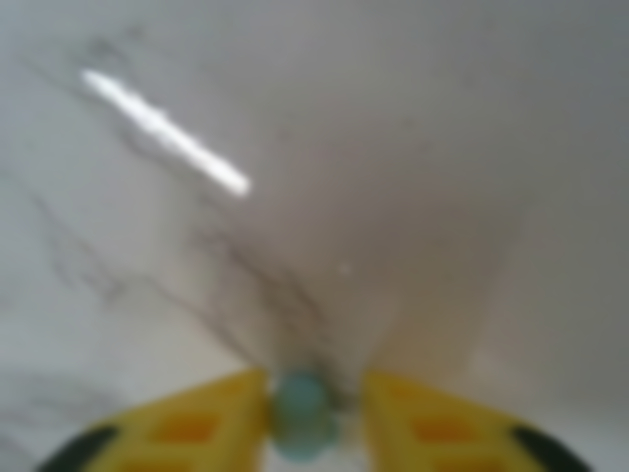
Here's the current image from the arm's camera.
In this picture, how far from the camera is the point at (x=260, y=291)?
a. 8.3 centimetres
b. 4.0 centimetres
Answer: a
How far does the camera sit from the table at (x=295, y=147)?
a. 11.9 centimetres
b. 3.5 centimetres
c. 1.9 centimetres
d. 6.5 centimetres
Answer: d
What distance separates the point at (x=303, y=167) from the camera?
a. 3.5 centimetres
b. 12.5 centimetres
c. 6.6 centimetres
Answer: c
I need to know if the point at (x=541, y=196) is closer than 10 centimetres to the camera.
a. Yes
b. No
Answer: a
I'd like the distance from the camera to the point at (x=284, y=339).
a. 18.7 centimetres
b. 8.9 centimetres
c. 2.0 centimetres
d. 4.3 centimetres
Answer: b
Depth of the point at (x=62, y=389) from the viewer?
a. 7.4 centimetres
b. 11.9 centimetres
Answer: b
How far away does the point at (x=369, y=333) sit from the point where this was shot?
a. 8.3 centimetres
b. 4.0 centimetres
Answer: a
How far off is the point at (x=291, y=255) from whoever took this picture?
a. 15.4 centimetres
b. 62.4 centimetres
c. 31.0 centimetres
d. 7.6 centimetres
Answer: d
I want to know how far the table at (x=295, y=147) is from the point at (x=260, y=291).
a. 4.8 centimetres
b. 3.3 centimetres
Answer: b
